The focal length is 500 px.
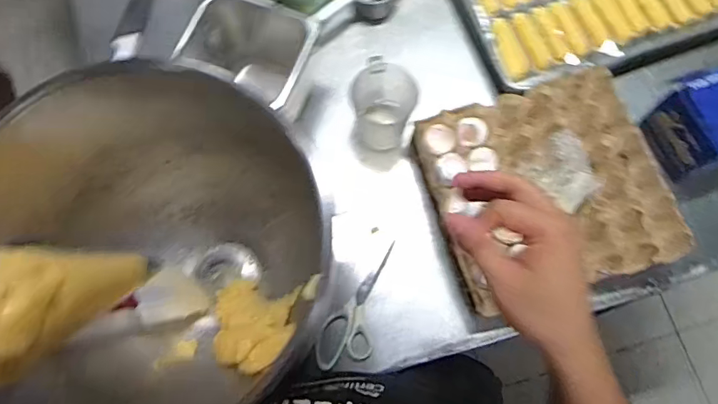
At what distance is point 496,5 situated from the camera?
2.647 feet

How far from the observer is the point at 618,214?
658 millimetres

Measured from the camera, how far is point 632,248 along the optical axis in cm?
64.0

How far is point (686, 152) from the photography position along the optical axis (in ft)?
2.240

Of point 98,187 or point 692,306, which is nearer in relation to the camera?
point 98,187

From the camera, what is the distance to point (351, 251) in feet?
2.436

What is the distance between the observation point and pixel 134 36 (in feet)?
2.690

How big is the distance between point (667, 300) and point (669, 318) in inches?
2.09

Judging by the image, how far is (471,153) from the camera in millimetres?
681

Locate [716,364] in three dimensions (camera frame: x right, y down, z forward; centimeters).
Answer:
(105.3, 47.8, 146.3)

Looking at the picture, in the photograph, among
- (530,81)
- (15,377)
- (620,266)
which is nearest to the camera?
(15,377)

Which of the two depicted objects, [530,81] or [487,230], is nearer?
[487,230]

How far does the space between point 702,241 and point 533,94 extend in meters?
0.326

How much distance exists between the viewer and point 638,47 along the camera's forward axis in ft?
2.519

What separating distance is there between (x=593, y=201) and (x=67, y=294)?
2.036 feet

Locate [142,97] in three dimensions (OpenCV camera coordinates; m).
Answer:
(-0.245, -0.118, 0.563)

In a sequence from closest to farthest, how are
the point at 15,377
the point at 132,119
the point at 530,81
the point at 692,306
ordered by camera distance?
the point at 15,377, the point at 132,119, the point at 530,81, the point at 692,306

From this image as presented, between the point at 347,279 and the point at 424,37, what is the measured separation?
42.7 centimetres

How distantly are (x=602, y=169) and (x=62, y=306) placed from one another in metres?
0.647

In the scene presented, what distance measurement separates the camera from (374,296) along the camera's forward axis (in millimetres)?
710

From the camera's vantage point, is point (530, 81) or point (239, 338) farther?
point (530, 81)

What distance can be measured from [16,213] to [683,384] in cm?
163.0

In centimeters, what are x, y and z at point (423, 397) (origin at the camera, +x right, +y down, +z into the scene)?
(8.6, 26.3, 66.9)
